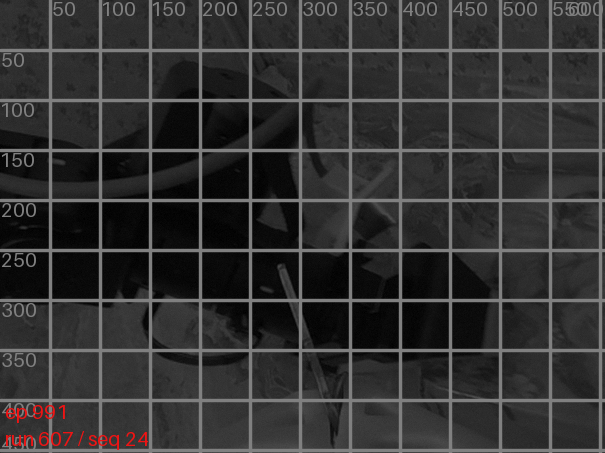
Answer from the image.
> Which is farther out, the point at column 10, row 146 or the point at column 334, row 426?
The point at column 10, row 146
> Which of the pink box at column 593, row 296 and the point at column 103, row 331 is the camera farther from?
The point at column 103, row 331
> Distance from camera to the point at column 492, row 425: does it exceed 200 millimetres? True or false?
True
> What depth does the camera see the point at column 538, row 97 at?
Roughly 566 millimetres
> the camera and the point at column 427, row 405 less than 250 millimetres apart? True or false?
False
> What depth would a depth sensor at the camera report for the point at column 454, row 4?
Roughly 612 millimetres
